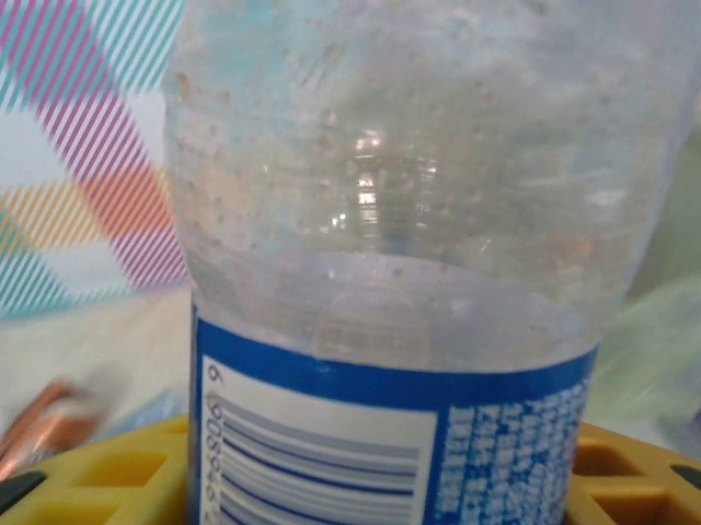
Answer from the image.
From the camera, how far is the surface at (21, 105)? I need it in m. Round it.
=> Somewhere near 0.43 m.
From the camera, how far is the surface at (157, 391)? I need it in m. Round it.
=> Somewhere near 0.48 m.
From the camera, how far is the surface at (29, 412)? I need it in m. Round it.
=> Somewhere near 0.40 m.
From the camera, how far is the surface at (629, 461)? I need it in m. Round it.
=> Somewhere near 0.06 m.
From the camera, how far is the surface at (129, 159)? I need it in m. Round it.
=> Somewhere near 0.49 m.
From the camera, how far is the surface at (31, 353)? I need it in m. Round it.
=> Somewhere near 0.52 m.
